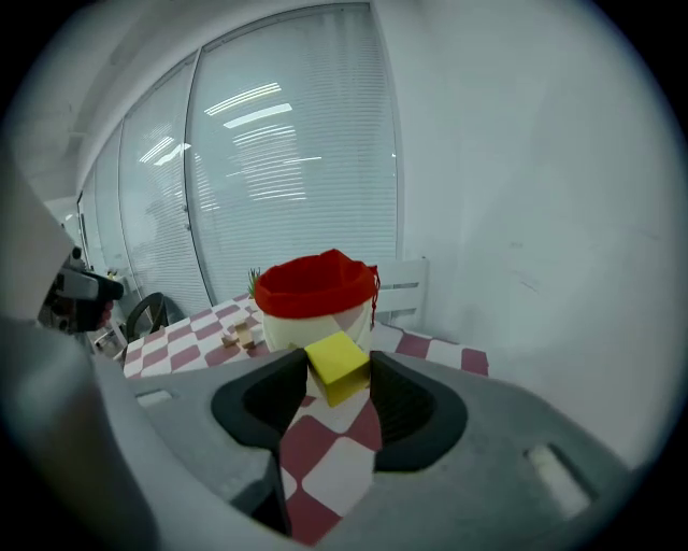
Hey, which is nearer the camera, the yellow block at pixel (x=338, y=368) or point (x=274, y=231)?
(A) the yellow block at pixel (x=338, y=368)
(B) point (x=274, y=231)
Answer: (A) the yellow block at pixel (x=338, y=368)
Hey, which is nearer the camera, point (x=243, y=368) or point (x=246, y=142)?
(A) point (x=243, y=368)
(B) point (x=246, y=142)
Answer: (A) point (x=243, y=368)
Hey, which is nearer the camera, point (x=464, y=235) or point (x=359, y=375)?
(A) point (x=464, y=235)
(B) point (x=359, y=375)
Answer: (B) point (x=359, y=375)
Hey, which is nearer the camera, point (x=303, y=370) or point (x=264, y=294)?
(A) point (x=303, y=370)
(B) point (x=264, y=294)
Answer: (A) point (x=303, y=370)
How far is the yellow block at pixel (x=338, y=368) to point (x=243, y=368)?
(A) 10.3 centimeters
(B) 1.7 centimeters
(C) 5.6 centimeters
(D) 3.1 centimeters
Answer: (C) 5.6 centimeters
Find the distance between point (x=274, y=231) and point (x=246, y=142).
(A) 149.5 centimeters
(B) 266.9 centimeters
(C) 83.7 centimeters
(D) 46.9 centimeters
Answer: (D) 46.9 centimeters
